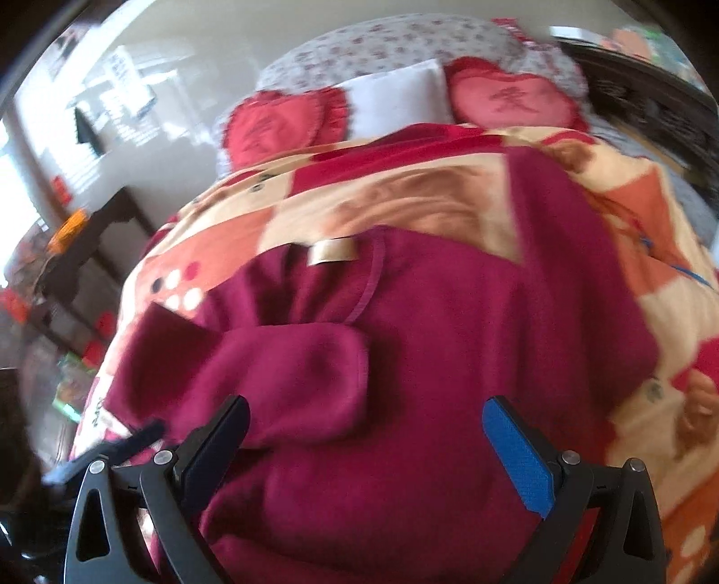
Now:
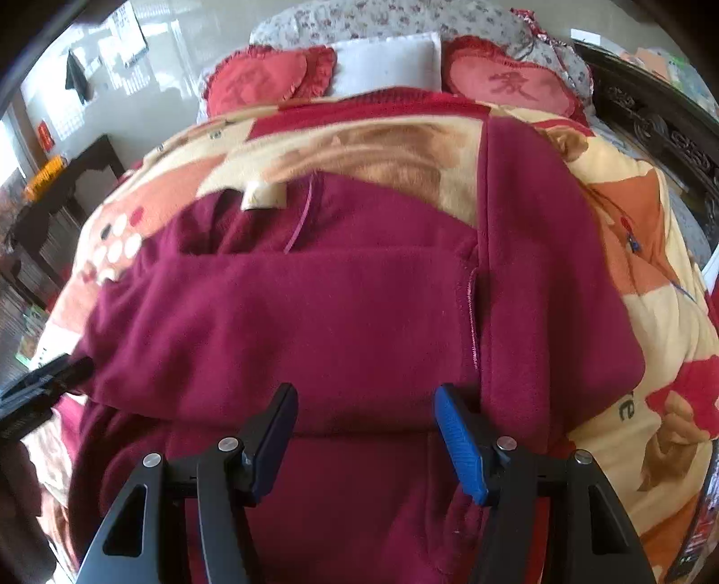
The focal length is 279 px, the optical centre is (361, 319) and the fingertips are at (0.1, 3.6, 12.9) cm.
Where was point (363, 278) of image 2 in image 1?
[434, 321]
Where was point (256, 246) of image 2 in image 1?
[334, 296]
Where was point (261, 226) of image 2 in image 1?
[335, 277]
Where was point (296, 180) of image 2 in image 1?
[360, 234]
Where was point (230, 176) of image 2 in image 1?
[288, 231]
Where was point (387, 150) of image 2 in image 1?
[430, 199]
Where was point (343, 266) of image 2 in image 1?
[421, 309]
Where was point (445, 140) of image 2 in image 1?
[476, 182]
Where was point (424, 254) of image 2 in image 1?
[482, 293]
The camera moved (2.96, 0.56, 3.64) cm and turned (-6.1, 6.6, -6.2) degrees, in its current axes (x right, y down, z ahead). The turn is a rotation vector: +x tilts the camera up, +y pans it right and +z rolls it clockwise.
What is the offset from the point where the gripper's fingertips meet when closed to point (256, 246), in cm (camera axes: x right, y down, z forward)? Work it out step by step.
Same point in image 1: (334, 296)
Lens distortion: too large to triangulate
Depth by eye ≈ 18.2 cm
Right of the camera ≈ -7.4 cm
Down from the camera ≈ -5.1 cm
From the fingertips = (right, down, depth) - fingertips = (-7.4, -5.1, 18.2) - (0.1, 3.6, 12.9) = (-7.5, -8.7, 5.3) cm
Would the fingertips close on that exact spot? no
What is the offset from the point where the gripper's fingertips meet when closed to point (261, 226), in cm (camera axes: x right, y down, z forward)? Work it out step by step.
Same point in image 1: (335, 277)
Lens distortion: too large to triangulate
Depth by eye ≈ 18.4 cm
Right of the camera ≈ -7.2 cm
Down from the camera ≈ -6.7 cm
From the fingertips = (right, down, depth) - fingertips = (-7.2, -6.7, 18.4) - (0.1, 3.6, 12.9) = (-7.3, -10.3, 5.5) cm
Would the fingertips close on that exact spot? no
